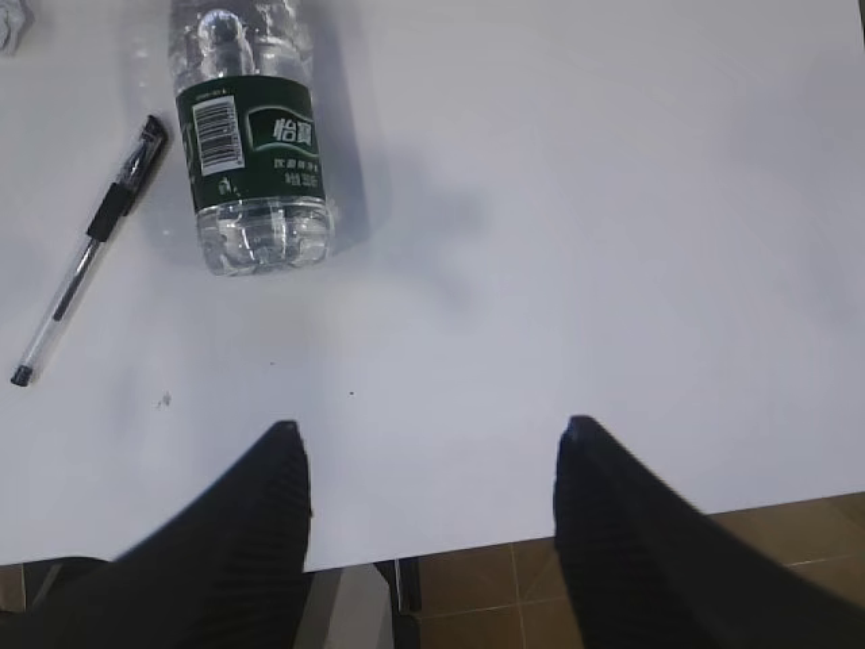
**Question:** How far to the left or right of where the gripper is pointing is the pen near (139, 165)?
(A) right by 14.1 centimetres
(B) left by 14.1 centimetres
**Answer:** B

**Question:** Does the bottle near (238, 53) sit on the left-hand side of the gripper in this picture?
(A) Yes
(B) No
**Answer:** A

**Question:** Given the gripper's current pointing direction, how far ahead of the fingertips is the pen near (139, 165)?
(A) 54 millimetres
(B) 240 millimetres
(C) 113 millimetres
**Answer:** B

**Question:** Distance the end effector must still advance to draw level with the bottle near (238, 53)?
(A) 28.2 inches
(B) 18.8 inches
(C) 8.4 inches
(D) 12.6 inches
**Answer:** C

